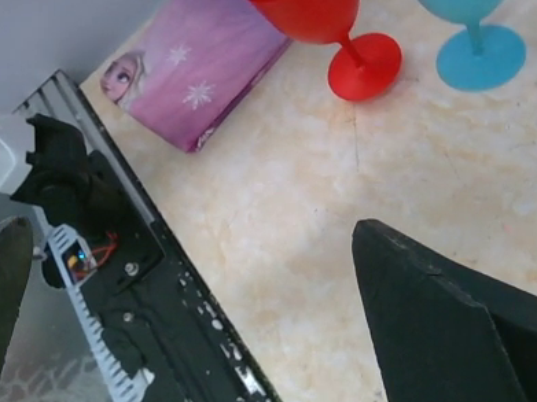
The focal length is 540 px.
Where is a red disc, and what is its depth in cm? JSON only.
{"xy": [359, 83], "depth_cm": 52.0}
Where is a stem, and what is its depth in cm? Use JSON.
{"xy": [474, 30], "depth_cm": 44.2}
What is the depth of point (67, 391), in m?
0.534
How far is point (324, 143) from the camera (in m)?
0.531
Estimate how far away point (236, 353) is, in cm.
47.2
